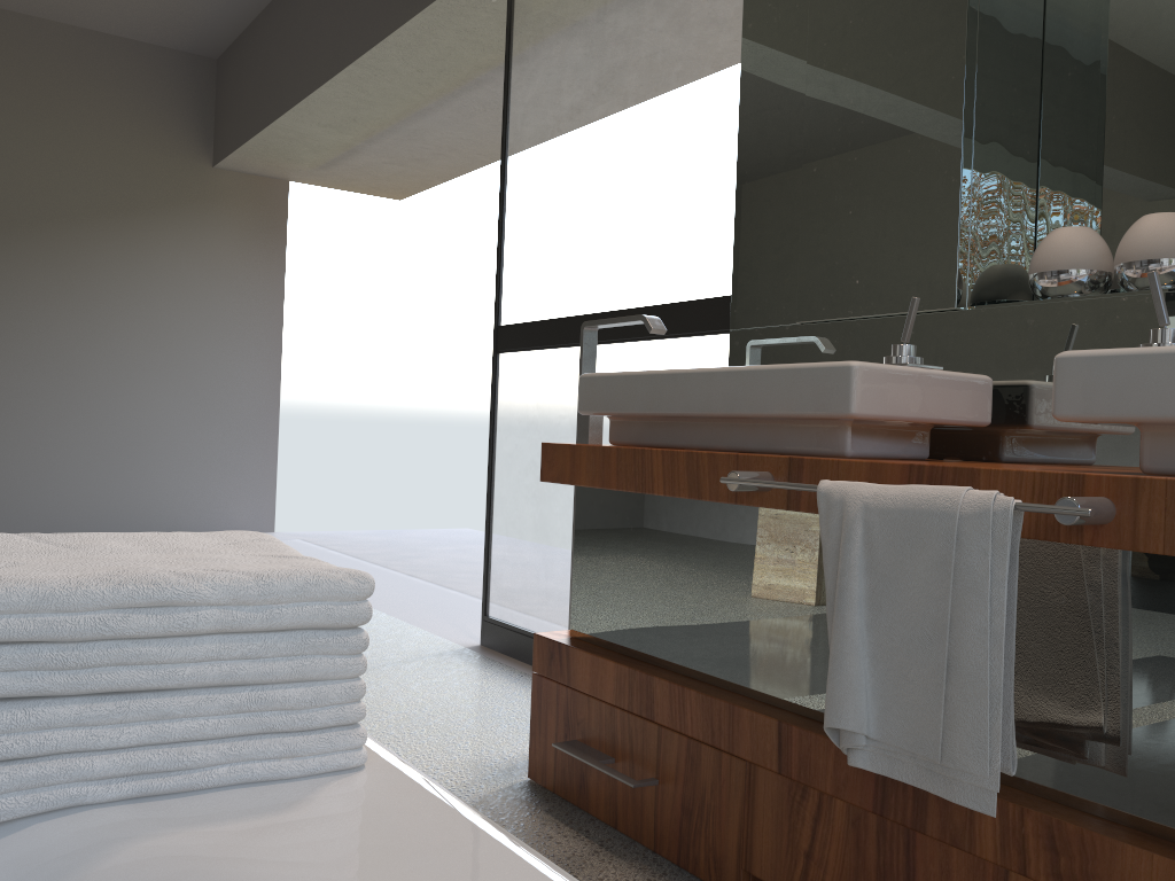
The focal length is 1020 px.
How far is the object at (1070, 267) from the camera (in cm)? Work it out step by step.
Opposite edges: (1029, 265), (1113, 265)
Actual size ≈ 14.7 cm
Size in the image = 1113 − 1029 = 84 px
Depth = focal length × actual size ÷ size in the image = 1020 × 14.7 ÷ 84 = 178.5 cm
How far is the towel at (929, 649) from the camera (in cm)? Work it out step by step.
Opposite edges: (946, 485), (946, 800)
Actual size ≈ 39.1 cm
Size in the image = 800 − 485 = 315 px
Depth = focal length × actual size ÷ size in the image = 1020 × 39.1 ÷ 315 = 126.6 cm
